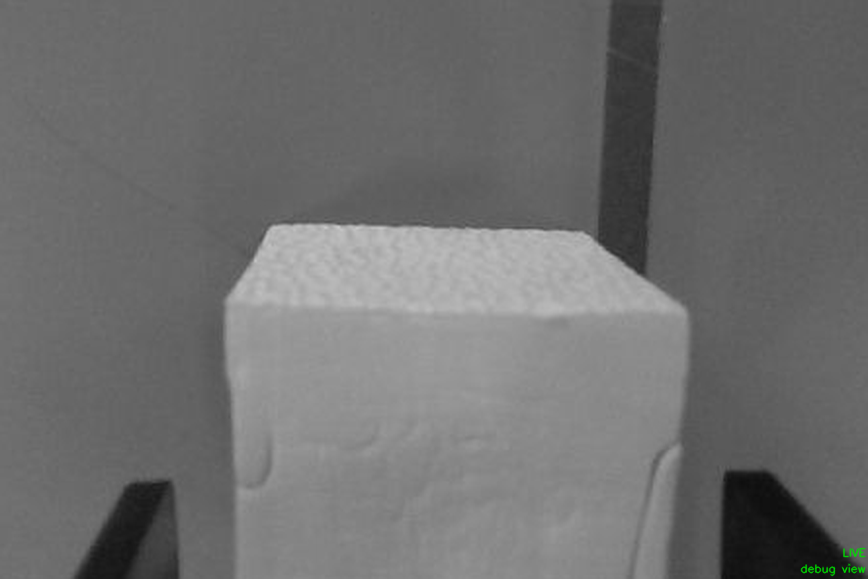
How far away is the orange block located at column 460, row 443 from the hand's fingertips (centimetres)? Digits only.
4.8

